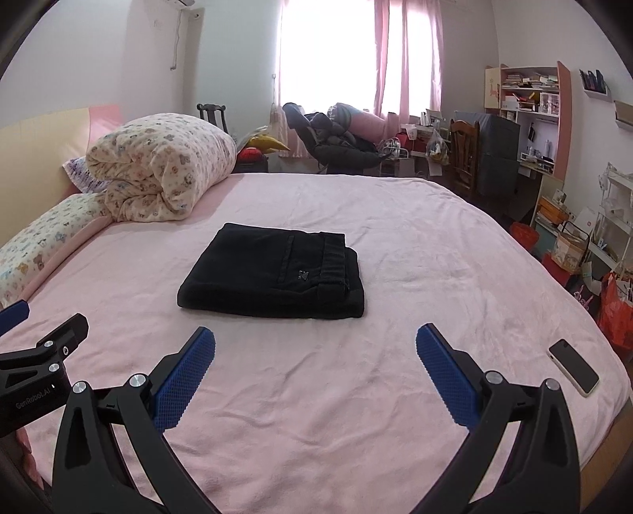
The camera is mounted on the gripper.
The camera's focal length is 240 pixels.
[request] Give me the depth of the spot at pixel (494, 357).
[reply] 273 millimeters or so.
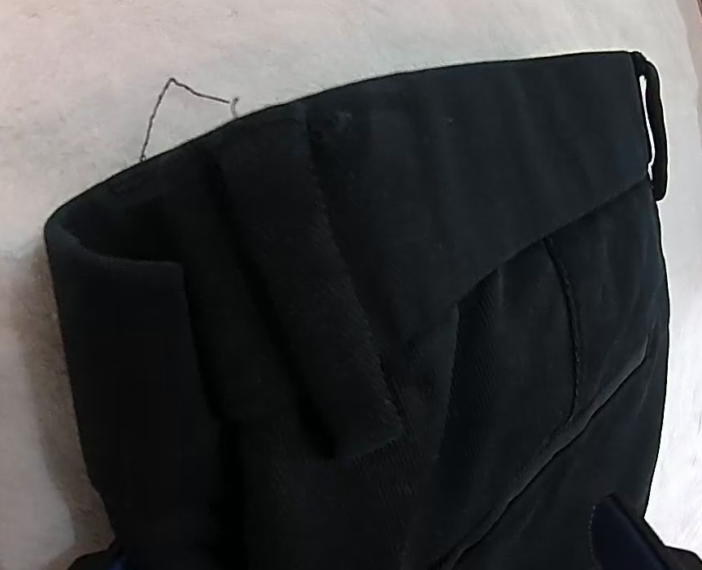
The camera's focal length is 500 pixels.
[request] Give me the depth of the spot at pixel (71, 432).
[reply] 77 millimeters or so.
